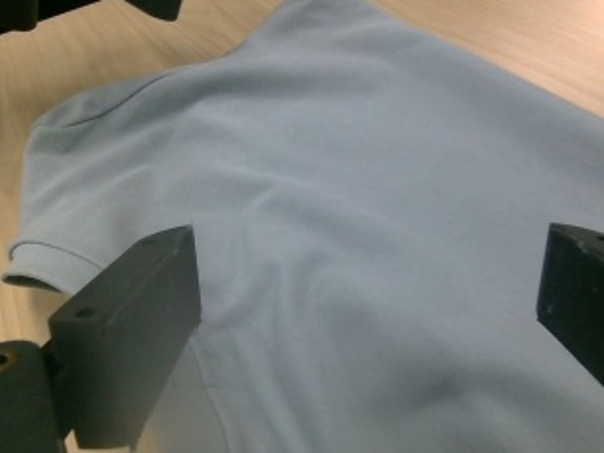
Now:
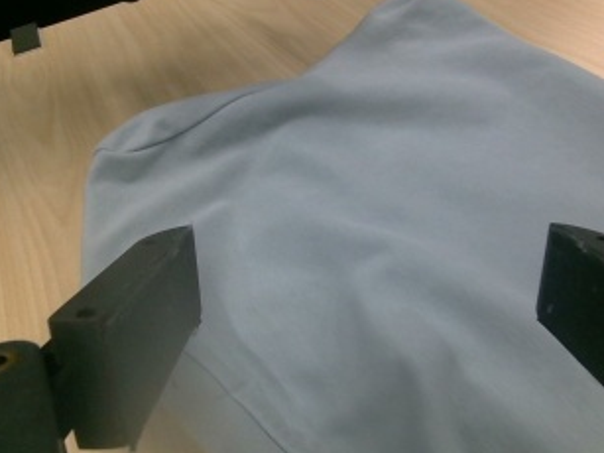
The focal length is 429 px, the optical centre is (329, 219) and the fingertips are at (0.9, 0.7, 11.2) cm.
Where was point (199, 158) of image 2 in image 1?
[125, 131]
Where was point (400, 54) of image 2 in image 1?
[303, 39]
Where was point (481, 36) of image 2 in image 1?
[370, 22]
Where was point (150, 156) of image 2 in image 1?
[81, 131]
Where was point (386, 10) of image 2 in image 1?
[290, 4]
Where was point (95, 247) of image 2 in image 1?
[30, 204]
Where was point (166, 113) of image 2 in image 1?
[94, 94]
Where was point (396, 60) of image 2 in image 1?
[300, 44]
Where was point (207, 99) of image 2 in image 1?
[130, 81]
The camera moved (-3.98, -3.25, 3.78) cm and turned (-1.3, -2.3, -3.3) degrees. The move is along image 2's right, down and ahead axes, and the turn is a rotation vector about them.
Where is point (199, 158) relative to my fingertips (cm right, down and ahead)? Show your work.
Match in image 1: (125, 131)
Lens distortion: small
Corrected for the turn = (125, 131) rotated by (1.3, 2.3, 3.3) degrees = (150, 111)
Parallax in x = 150 - 199 = -49 px
Pixels from centre = 150 - 329 = -179 px
Depth = (focal length * move right - pixels from centre * move ahead) / parallax = (429 * (-3.98) - (-179) * 3.78) / (-49) = (-1707.42 - (-676.62)) / (-49) = -1030.8 / (-49) = 21.0 cm
Right of the camera = (x - centre x) * depth / focal length = (199 - 329) * 21.0 / 429 = -6.4 cm
Down from the camera = (y - centre y) * depth / focal length = (158 - 219) * 21.0 / 429 = -3.0 cm
From the fingertips = (right, down, depth) - fingertips = (-6.4, -3.0, 21.0) - (0.9, 0.7, 11.2) = (-7.3, -3.7, 9.8) cm
Between the fingers? no
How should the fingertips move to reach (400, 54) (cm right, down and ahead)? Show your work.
Match in image 1: (303, 39)
Lens distortion: small
Corrected for the turn = (303, 39) rotated by (1.3, 2.3, 3.3) degrees = (331, 27)
Parallax in x = 331 - 400 = -69 px
Pixels from centre = 331 - 329 = 2 px
Depth = (focal length * move right - pixels from centre * move ahead) / parallax = (429 * (-3.98) - 2 * 3.78) / (-69) = (-1707.42 - 7.56) / (-69) = -1714.98 / (-69) = 24.9 cm
Right of the camera = (x - centre x) * depth / focal length = (400 - 329) * 24.9 / 429 = 4.1 cm
Down from the camera = (y - centre y) * depth / focal length = (54 - 219) * 24.9 / 429 = -9.6 cm
From the fingertips = (right, down, depth) - fingertips = (4.1, -9.6, 24.9) - (0.9, 0.7, 11.2) = (3.2, -10.3, 13.7) cm
Between the fingers? no
